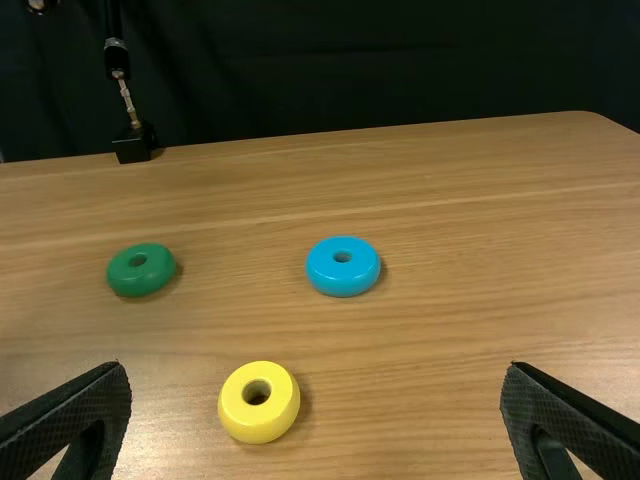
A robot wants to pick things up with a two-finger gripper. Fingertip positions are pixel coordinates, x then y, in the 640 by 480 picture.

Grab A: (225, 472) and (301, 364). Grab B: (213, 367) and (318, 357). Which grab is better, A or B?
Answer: A

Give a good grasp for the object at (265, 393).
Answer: [[204, 430], [315, 389]]

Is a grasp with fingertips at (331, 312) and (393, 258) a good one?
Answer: No

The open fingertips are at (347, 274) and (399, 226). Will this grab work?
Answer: No

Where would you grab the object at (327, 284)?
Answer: [[295, 274], [392, 271]]

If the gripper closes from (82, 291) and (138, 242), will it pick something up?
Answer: No

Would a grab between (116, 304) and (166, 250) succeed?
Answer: Yes

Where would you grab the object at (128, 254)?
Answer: [[98, 293], [186, 258]]

